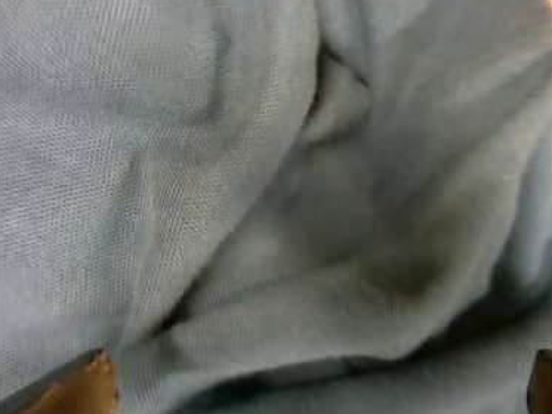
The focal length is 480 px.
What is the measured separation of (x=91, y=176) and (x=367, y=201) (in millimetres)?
88

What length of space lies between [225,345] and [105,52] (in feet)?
0.296

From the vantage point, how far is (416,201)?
159 millimetres

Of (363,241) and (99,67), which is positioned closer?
(99,67)

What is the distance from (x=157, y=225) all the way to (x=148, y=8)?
6.4 cm

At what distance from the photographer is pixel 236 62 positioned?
0.152 metres

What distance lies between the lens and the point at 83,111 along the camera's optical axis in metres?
0.141

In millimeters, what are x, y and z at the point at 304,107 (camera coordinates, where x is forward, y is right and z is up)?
(159, 10, 33)

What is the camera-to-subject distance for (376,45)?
16.5 cm

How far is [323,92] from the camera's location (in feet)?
0.530

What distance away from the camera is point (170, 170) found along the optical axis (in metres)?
0.149

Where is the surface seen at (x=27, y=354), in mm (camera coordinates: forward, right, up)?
(141, -69, -41)

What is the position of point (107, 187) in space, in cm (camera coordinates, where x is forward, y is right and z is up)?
(14.4, -4.8, 0.6)

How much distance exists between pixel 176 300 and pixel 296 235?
1.67 inches

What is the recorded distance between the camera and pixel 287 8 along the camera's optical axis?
0.156 meters

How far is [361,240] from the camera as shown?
164 mm

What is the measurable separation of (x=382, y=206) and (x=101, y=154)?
0.091 meters

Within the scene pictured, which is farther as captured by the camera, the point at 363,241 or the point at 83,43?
the point at 363,241

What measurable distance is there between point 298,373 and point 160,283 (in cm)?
5.0

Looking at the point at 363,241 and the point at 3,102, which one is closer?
the point at 3,102

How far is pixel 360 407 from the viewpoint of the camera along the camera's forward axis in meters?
0.139
